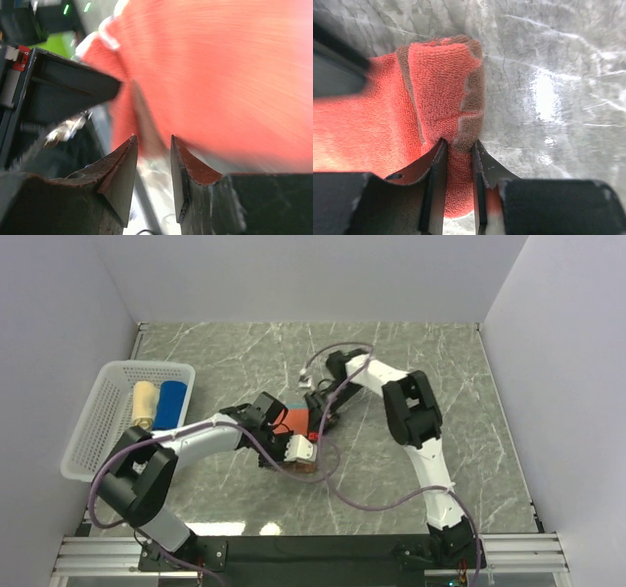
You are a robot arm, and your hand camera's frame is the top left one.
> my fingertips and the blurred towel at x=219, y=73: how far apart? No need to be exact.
74 mm.
